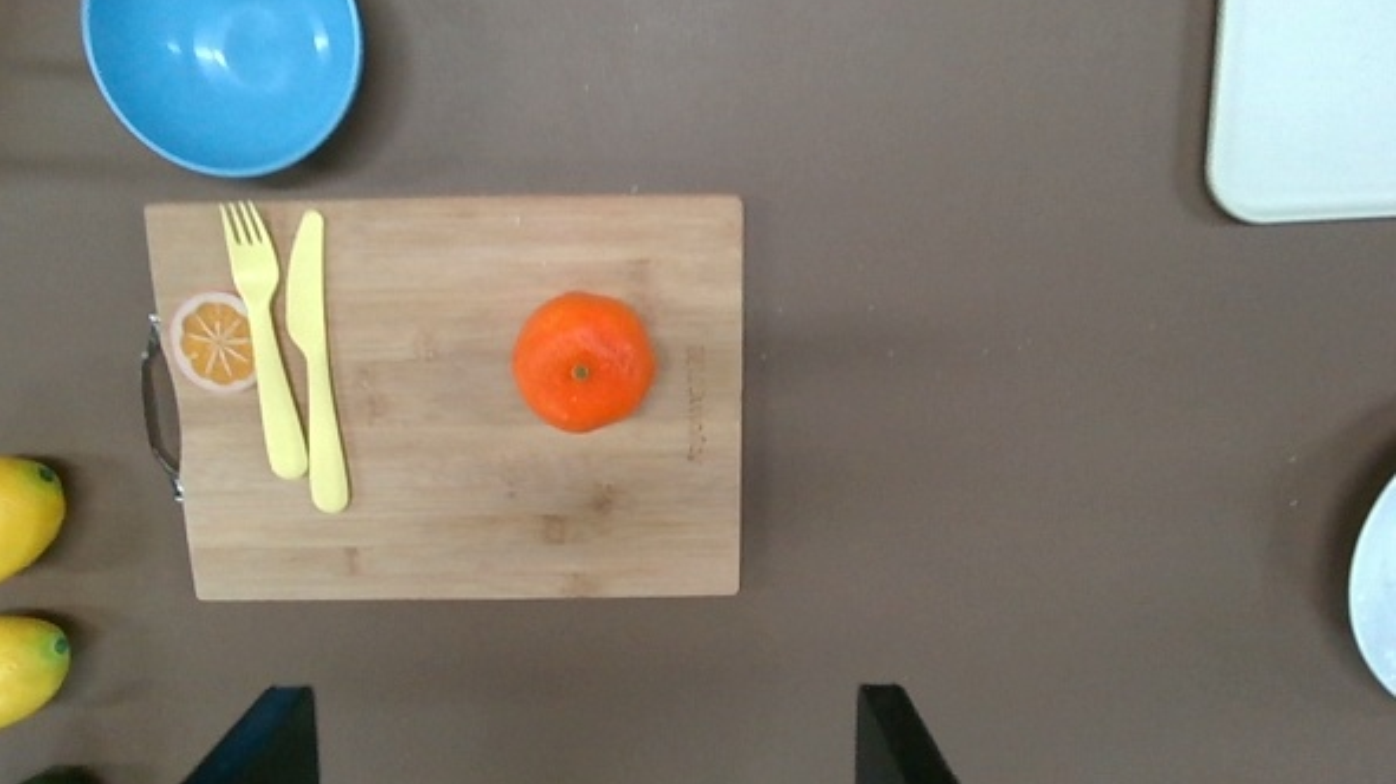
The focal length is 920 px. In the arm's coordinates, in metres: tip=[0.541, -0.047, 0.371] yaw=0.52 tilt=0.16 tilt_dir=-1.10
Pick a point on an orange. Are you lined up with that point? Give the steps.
Orange: at (586, 364)
Going straight down, the gripper lands at: (631, 329)
Error right in the picture ≈ -0.023 m
Error up in the picture ≈ -0.014 m
Picture right, in the arm's axes = (cos(yaw), sin(yaw)) = (cos(0.52), sin(0.52)) = (0.868, 0.497)
Picture up, in the arm's axes = (-sin(yaw), cos(yaw)) = (-0.497, 0.868)
Move = error right * picture right + error up * picture up = -0.023 * (0.868, 0.497) + (-0.014) * (-0.497, 0.868) = (-0.013, -0.024) m
Goal = tip + move = (0.541, -0.047) + (-0.013, -0.024) = (0.528, -0.071) m
Distance to move = sqrt((-0.013)^2 + (-0.024)^2) = 0.027 m
Lined up (within 0.02 m)? 0.027 >= 0.02, so no
